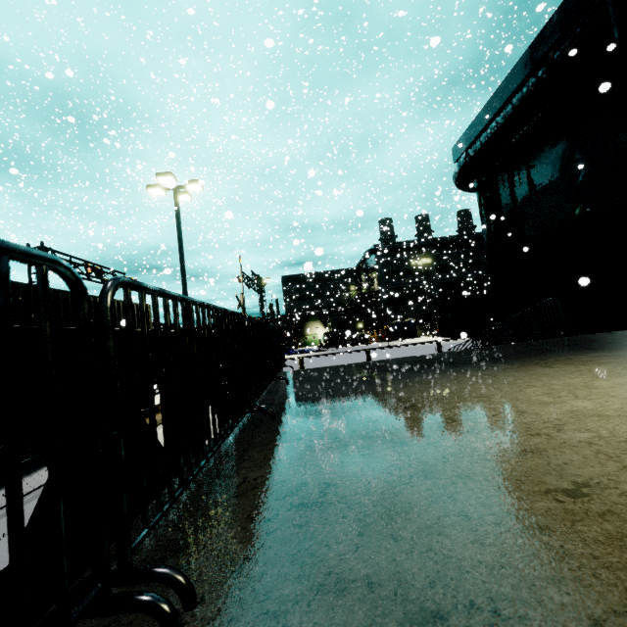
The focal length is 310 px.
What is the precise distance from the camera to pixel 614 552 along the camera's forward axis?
90 cm

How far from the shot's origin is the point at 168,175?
13.5 m

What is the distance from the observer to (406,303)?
48188mm

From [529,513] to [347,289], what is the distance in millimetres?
63881

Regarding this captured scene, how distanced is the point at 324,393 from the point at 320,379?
1.18m

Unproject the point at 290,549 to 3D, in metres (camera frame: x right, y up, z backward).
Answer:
(-0.08, -0.81, -1.07)

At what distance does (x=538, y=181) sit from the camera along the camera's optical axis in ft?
38.6

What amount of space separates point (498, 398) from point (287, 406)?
1.98 m

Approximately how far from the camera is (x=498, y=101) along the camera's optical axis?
12.0 metres

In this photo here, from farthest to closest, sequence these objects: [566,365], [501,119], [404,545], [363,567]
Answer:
[501,119] → [566,365] → [404,545] → [363,567]

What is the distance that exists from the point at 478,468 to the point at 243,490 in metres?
1.13

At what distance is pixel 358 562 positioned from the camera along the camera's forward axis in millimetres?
973

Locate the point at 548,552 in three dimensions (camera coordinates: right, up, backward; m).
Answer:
(0.69, -0.70, -0.93)

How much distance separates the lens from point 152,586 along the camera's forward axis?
0.98 meters

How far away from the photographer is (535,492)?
123 centimetres

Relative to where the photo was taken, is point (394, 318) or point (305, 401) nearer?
point (305, 401)

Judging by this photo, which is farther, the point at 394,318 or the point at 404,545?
the point at 394,318

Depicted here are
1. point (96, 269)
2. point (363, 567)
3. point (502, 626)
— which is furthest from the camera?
point (96, 269)

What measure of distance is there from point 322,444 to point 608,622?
4.88 feet

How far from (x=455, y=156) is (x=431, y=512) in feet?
59.1

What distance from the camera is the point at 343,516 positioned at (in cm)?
122

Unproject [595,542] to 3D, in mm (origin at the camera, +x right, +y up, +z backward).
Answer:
(846, -687, -941)

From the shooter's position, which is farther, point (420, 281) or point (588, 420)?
point (420, 281)
